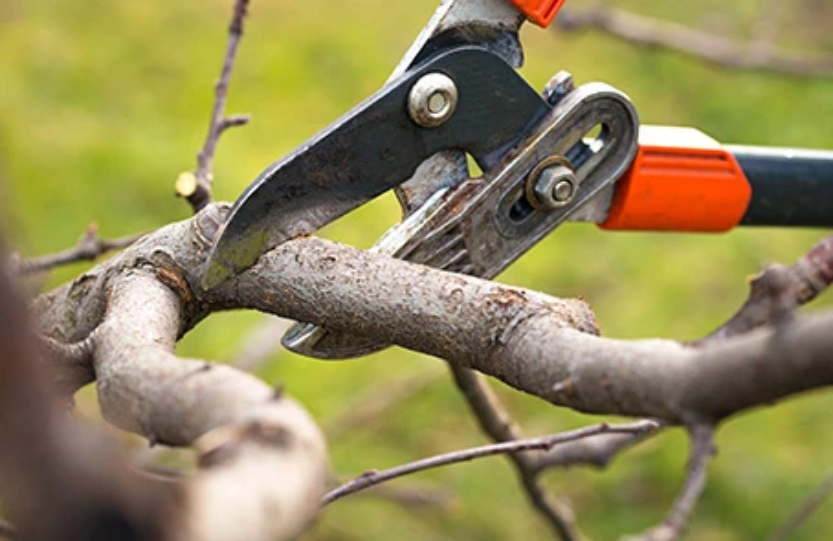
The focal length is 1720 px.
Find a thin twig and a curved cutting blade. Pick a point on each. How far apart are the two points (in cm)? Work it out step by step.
Thin twig: pixel (481, 453), depth ≈ 51.6 cm
Curved cutting blade: pixel (377, 154), depth ≈ 52.8 cm
Gap across the image ≈ 9.6 cm
Depth gap = 52.8 − 51.6 = 1.2 cm
Straight-line distance = √(gap across the image² + depth gap²) = √(9.6² + 1.2²) = 9.7 cm
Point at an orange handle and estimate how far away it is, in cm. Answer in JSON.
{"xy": [679, 186], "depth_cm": 58.5}
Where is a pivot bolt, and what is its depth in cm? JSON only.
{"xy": [432, 99], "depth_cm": 52.8}
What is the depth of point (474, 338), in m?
0.485
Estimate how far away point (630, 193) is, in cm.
57.7
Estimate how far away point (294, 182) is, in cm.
51.4
